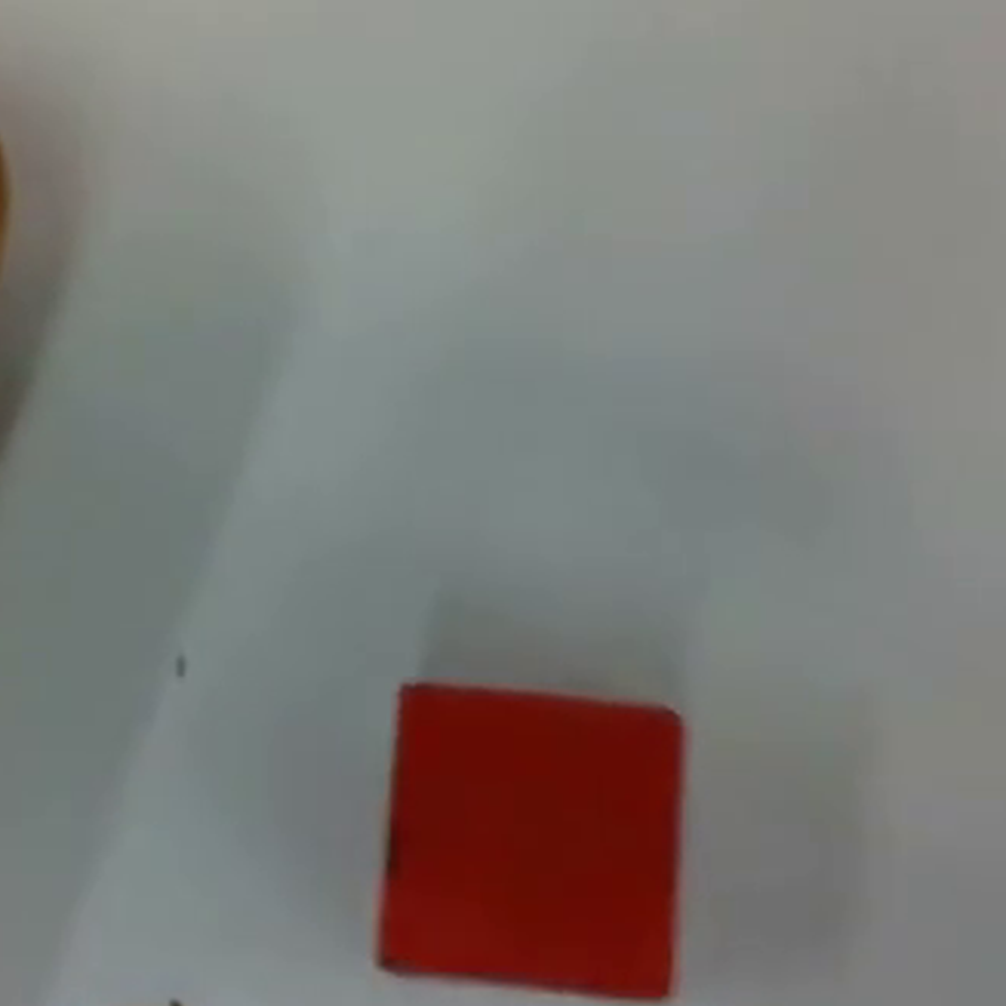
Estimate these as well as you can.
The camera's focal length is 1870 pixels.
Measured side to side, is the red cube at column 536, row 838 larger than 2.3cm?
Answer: Yes
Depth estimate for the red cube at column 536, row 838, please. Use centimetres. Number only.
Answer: 31.1
